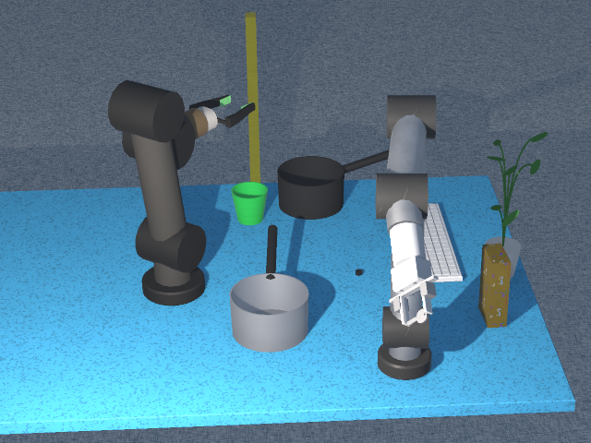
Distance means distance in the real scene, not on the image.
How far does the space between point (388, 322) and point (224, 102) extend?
719 mm

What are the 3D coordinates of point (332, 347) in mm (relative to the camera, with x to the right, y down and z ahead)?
(80, 269, 2841)

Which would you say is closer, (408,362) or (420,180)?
(420,180)

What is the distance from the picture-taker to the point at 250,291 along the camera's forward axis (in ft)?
9.620

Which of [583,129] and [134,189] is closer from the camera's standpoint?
[134,189]

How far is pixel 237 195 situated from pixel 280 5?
3.817m

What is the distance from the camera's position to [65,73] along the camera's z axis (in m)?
6.231

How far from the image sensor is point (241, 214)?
10.821 ft

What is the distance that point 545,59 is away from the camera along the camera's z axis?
20.702ft

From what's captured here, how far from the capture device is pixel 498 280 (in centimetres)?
284.0

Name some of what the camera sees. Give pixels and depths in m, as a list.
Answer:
- cup (249,202): 3.267 m

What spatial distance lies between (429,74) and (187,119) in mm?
3384

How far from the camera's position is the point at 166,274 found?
9.791 ft

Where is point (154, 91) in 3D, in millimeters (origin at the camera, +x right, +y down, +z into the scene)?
(-290, -267, 2741)

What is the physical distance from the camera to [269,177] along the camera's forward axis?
5273 millimetres

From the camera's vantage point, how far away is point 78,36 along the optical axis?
664.5 centimetres

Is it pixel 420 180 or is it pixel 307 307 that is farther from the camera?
pixel 307 307

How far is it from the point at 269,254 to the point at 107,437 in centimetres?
113.9
